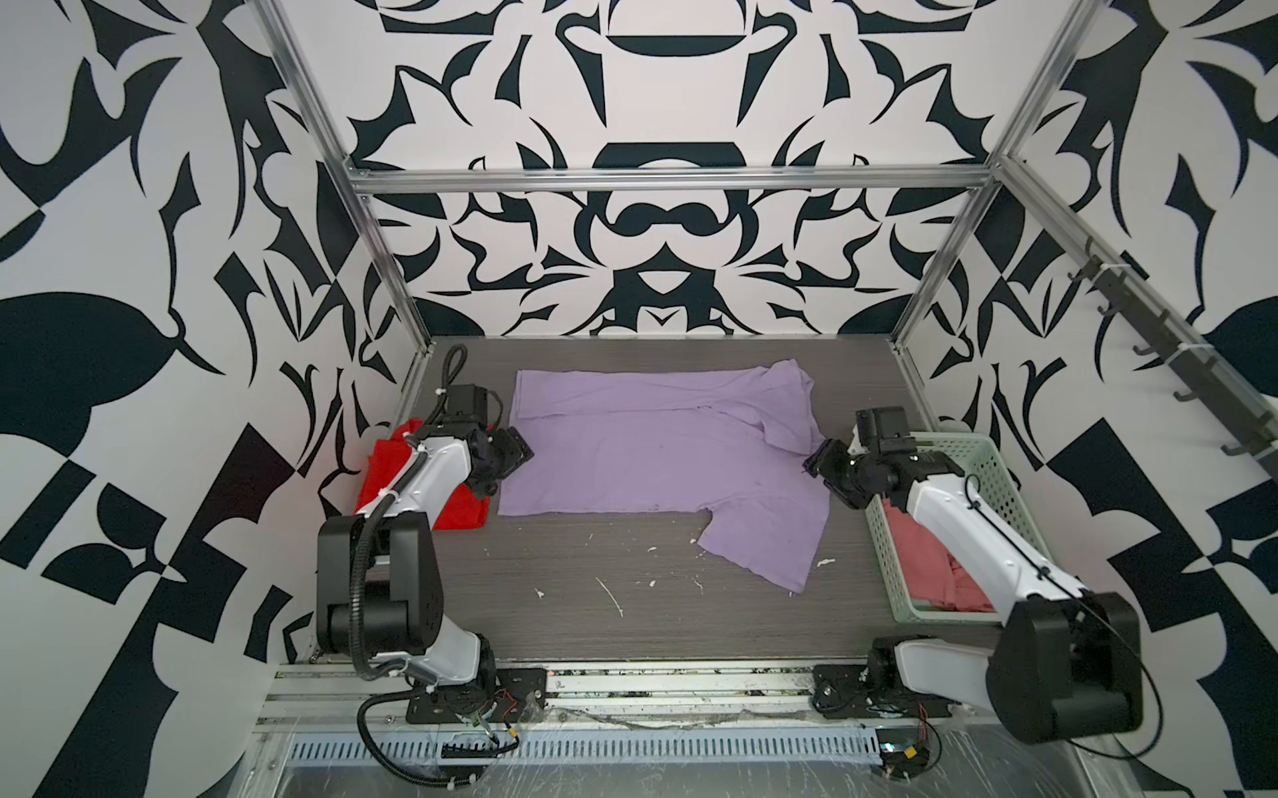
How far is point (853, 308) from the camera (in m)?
1.218
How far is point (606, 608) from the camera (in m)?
0.841
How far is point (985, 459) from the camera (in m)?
0.961
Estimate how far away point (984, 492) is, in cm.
95.6
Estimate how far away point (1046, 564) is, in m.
0.467
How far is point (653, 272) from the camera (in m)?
1.144
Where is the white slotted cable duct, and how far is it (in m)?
(794, 741), 0.717 m
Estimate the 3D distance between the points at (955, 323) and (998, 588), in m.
0.756
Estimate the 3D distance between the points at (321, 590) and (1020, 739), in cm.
62.2
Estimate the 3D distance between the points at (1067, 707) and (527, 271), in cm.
108.4
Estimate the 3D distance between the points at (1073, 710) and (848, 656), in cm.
39.6
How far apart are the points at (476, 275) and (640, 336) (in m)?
0.412
